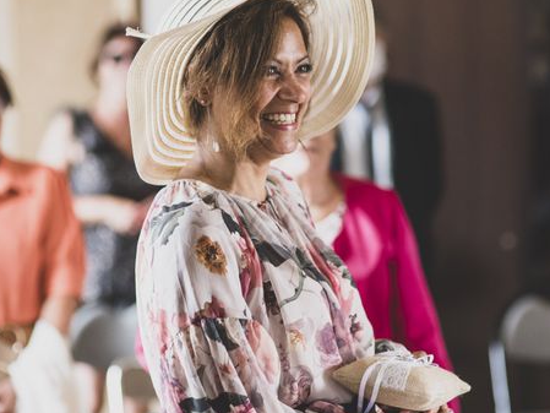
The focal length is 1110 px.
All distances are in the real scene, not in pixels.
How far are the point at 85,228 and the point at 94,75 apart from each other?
23.2 inches

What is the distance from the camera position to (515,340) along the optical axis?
161 inches

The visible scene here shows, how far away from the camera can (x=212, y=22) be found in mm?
1719

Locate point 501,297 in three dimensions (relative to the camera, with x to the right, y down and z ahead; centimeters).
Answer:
(101, 40, 492)

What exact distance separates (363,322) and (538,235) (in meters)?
3.25

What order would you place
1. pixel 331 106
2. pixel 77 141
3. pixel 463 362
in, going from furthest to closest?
pixel 463 362 > pixel 77 141 > pixel 331 106

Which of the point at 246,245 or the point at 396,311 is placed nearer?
the point at 246,245

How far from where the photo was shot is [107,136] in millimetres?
4115

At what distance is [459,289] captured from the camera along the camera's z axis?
492 centimetres

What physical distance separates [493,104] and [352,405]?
336 centimetres

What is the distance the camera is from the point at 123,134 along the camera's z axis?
415cm

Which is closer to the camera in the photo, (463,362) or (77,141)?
(77,141)

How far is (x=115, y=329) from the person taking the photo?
12.4 ft

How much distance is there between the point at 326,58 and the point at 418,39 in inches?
110

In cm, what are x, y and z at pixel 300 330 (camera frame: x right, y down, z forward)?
(4, 19, 168)

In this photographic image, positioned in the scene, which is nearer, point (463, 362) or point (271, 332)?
point (271, 332)

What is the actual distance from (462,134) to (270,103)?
129 inches

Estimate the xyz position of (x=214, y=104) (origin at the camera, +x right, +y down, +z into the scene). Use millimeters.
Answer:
(-94, -160, 1742)

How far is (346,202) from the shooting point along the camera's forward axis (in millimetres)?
2684

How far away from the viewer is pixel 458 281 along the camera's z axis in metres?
4.92

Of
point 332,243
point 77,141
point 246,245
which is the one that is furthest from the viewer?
point 77,141

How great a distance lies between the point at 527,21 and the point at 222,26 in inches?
135

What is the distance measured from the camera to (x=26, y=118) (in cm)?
552
